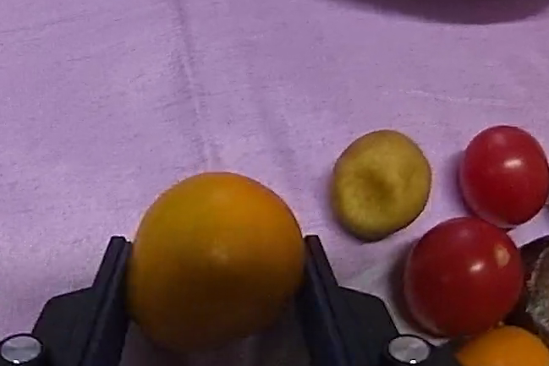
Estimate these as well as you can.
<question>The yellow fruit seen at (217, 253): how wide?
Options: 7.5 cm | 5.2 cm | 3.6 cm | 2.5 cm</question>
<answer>3.6 cm</answer>
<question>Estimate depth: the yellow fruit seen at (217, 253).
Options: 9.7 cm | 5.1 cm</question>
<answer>9.7 cm</answer>
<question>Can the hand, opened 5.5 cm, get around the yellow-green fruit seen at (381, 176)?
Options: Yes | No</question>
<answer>Yes</answer>
